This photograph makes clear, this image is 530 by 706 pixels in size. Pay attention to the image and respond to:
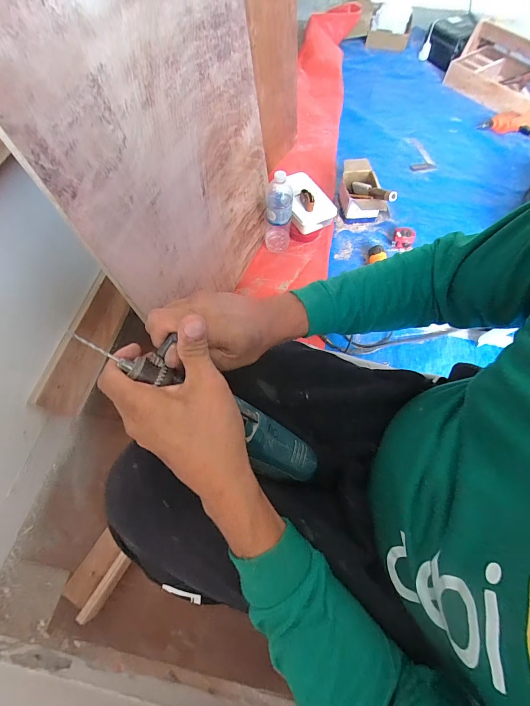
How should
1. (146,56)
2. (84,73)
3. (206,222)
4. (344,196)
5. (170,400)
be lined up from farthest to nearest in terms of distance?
(344,196) → (206,222) → (146,56) → (84,73) → (170,400)

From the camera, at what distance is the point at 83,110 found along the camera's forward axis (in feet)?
1.389

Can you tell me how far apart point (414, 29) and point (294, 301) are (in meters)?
1.913

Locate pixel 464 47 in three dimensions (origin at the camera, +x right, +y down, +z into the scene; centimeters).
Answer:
(85.6, -131.1, 140.2)

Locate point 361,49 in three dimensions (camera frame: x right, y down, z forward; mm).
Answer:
(450, -1418, 1526)

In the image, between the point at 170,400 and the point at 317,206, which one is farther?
the point at 317,206

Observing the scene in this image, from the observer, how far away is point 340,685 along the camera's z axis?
9.28 inches

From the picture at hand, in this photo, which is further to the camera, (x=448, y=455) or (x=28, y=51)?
(x=28, y=51)

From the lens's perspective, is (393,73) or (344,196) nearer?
(344,196)

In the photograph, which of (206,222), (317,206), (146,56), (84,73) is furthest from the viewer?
(317,206)

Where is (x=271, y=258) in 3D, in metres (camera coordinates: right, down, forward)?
(0.019, -0.296, 1.023)

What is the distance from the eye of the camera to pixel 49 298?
656 mm

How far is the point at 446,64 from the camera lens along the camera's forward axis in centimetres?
147.3

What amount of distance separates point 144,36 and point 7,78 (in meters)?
0.225

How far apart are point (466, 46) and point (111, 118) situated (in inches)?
66.29

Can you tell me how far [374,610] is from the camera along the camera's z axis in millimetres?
294

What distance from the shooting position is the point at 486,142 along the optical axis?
1.255 m

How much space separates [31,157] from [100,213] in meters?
0.111

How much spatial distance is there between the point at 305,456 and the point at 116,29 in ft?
1.977

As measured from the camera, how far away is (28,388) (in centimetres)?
64.0

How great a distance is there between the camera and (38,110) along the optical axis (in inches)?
14.98

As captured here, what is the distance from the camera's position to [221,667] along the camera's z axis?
0.605 metres

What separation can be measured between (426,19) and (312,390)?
1.932 m
